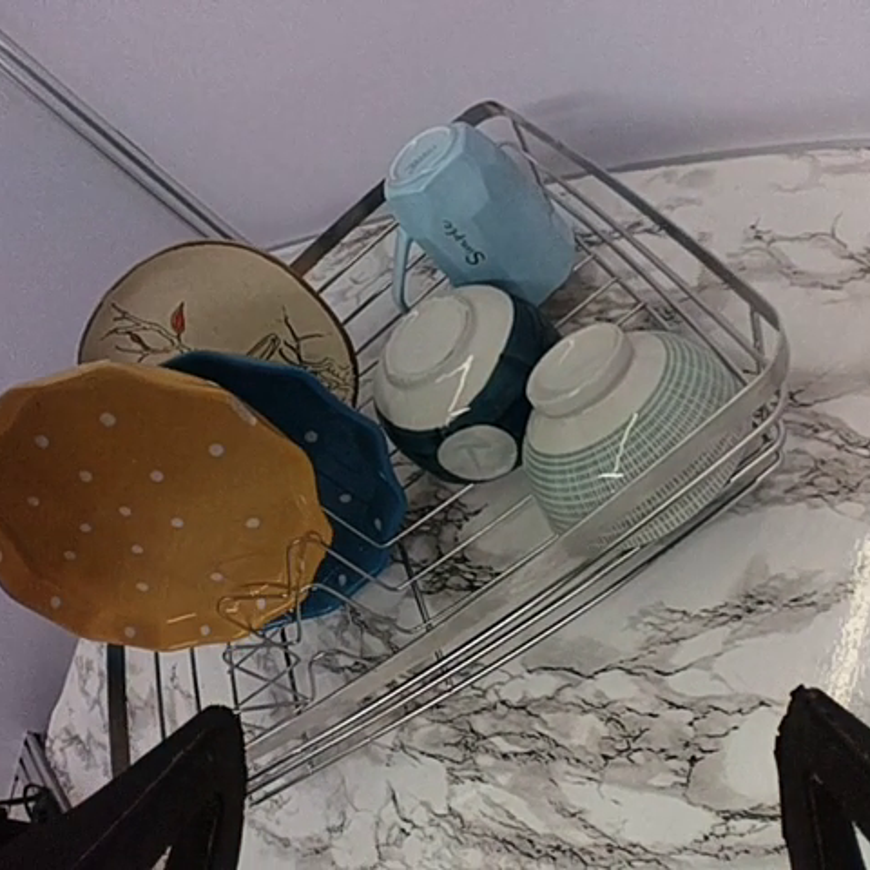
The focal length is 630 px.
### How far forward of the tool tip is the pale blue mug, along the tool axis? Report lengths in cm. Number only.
28.3

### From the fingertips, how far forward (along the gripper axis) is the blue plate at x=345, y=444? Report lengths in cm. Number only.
21.5

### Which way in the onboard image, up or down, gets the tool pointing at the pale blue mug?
up

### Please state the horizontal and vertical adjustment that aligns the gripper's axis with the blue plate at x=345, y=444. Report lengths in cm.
7.9 to the left; 5.5 down

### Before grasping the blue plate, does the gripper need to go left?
yes

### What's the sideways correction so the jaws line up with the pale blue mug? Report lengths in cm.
1.3 to the left

